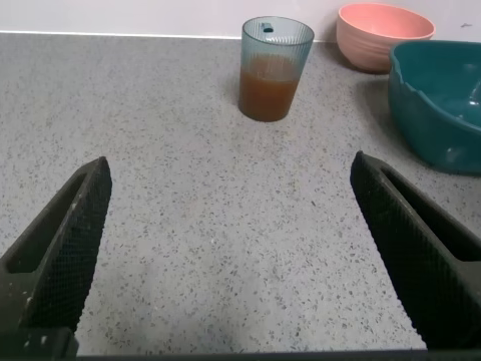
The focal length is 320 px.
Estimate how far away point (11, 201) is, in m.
0.322
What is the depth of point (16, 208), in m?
0.316
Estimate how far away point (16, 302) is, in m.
0.067
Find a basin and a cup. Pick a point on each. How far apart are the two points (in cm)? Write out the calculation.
Basin: at (466, 105), depth ≈ 46.5 cm
Cup: at (277, 68), depth ≈ 37.4 cm
Gap in the image plane ≈ 29.7 cm
Depth gap = 46.5 − 37.4 = 9.1 cm
Total distance = √(gap in the image plane² + depth gap²) = √(29.7² + 9.1²) = 31.1 cm
